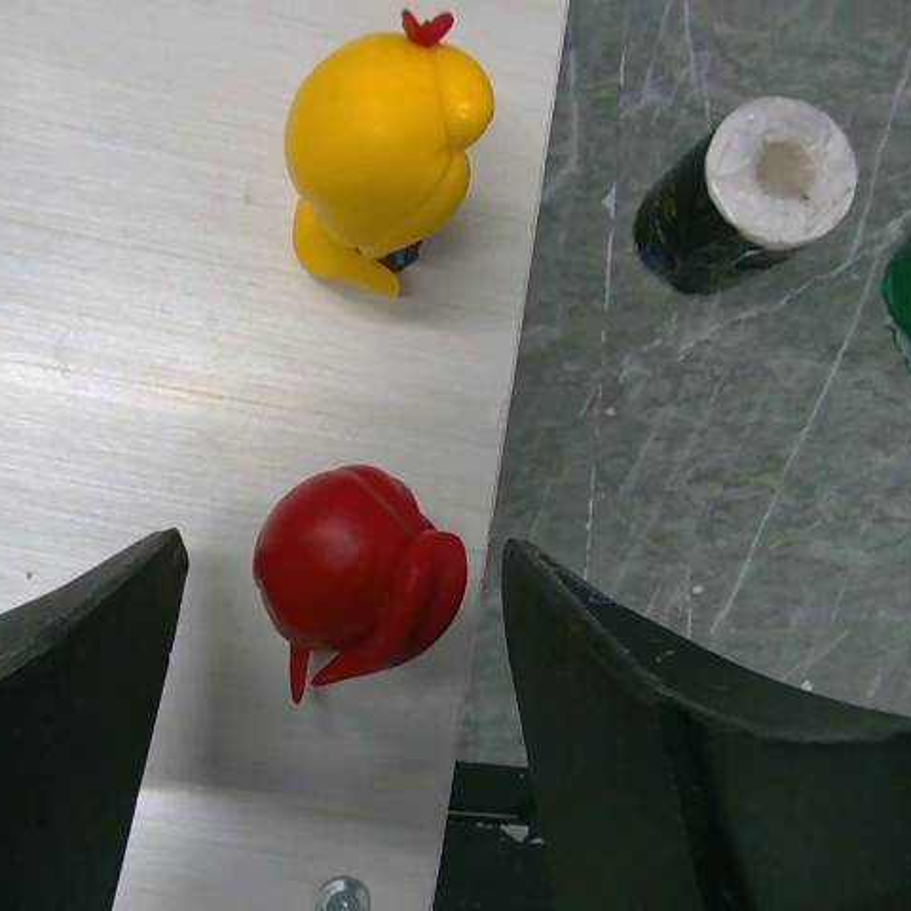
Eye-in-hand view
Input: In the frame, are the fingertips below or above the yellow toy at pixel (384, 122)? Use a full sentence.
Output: In the frame, the fingertips are below the yellow toy at pixel (384, 122).
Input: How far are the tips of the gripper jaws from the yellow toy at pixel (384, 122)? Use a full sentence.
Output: The yellow toy at pixel (384, 122) is located 0.079m from the end effector's fingertips.
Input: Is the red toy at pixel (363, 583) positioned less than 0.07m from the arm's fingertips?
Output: yes
